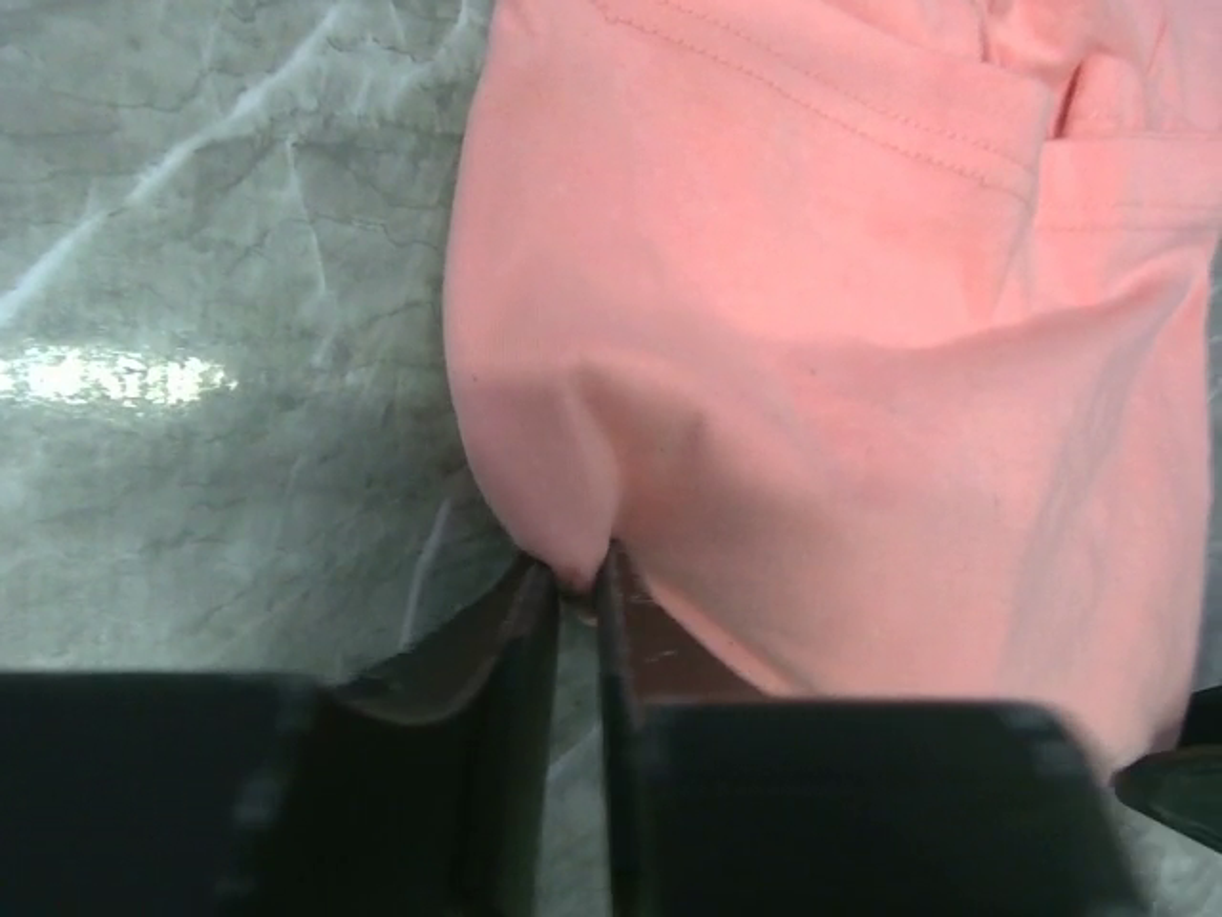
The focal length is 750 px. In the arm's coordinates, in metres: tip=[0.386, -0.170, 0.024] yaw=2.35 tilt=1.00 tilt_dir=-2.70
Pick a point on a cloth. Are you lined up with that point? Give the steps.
Cloth: pixel (829, 287)
Going straight down, the gripper lands at: (578, 552)
Gap right in the picture ≈ 0.063 m
Gap up in the picture ≈ 0.062 m
Picture right, in the arm's axes = (cos(yaw), sin(yaw)) = (cos(2.35), sin(2.35)) = (-0.703, 0.711)
Picture up, in the arm's axes = (-sin(yaw), cos(yaw)) = (-0.711, -0.703)
Move = gap right × picture right + gap up × picture up = 0.063 × (-0.703, 0.711) + 0.062 × (-0.711, -0.703) = (-0.088, 0.001) m
Goal = tip + move = (0.386, -0.170) + (-0.088, 0.001) = (0.298, -0.169) m
Distance to move = √((-0.088)² + 0.001²) = 0.088 m
Lined up (within 0.02 m)? 0.088 ≥ 0.02, so no
